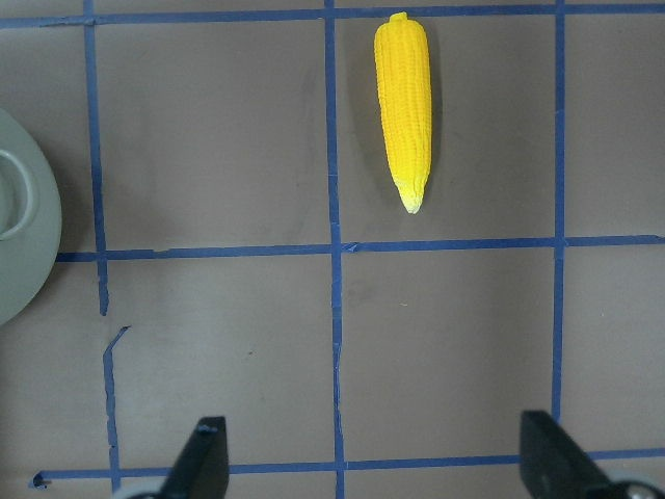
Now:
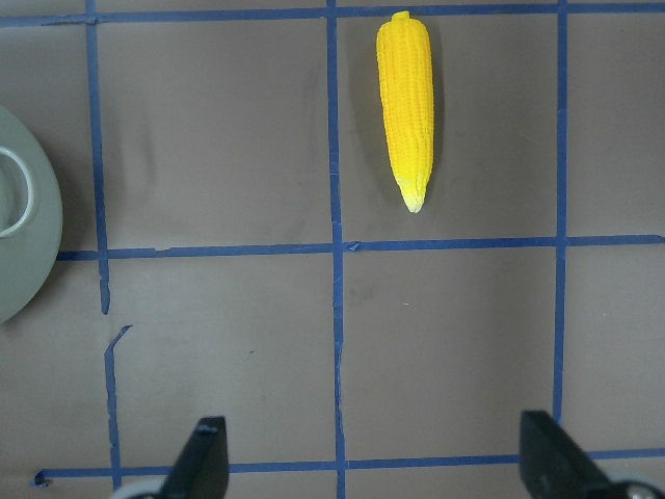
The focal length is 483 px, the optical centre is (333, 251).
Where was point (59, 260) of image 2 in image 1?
[58, 261]
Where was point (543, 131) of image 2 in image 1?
[542, 132]
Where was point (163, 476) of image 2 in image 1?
[163, 477]
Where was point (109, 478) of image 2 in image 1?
[108, 480]
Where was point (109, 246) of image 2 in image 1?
[108, 248]
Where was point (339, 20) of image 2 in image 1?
[337, 21]
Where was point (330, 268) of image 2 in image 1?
[329, 269]
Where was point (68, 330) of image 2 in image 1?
[67, 331]
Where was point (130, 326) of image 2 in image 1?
[128, 327]
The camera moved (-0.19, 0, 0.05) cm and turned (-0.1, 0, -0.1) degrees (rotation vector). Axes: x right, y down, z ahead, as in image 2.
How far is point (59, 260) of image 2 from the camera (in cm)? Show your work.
In image 1: (58, 261)
Lens distortion: small
Without the rotation = (58, 261) rotated by (0.1, 0, 0.1) degrees = (58, 260)
Shift in x = 58 - 59 = -1 px, too small to triangulate
Estimated depth ≈ 49.8 cm
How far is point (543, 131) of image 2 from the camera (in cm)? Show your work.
In image 1: (542, 132)
Lens distortion: small
Without the rotation = (542, 132) rotated by (0.1, 0, 0.1) degrees = (542, 131)
Shift in x = 542 - 543 = -1 px, too small to triangulate
Estimated depth ≈ 49.5 cm
